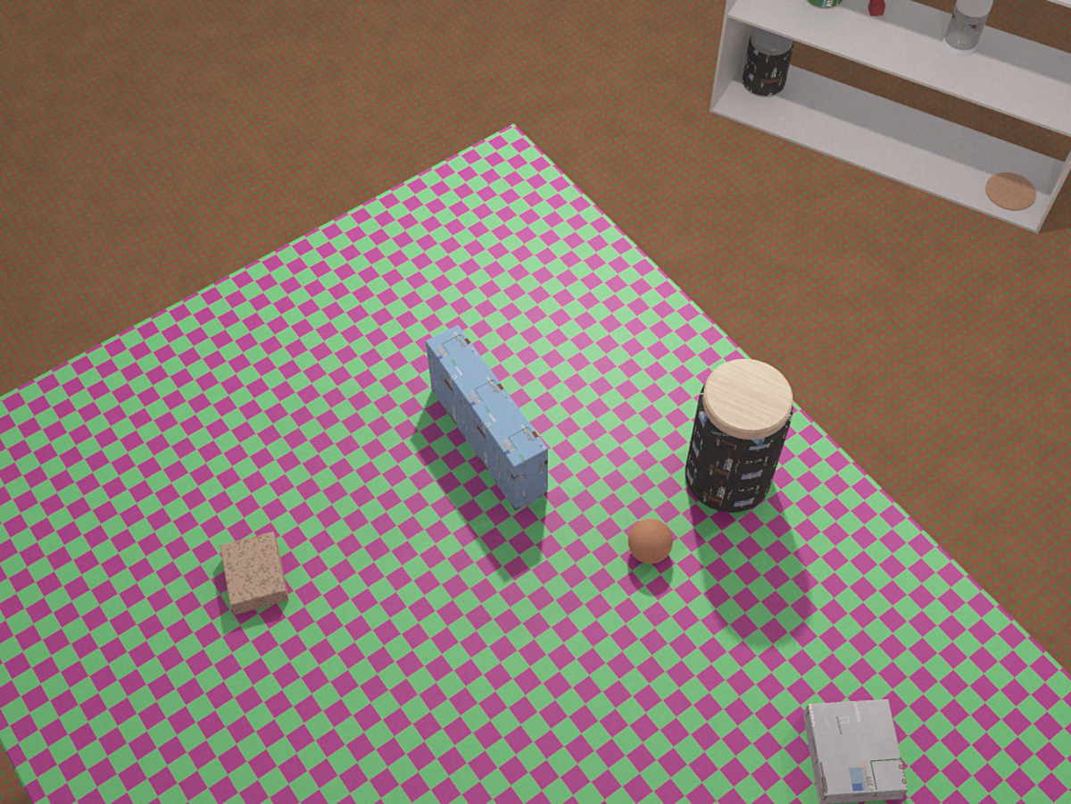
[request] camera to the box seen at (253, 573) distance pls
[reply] 1.18 m
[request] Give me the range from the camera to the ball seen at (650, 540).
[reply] 1.18 m
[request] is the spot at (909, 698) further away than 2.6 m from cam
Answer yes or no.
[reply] no
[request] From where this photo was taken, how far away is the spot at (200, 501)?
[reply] 1.25 m
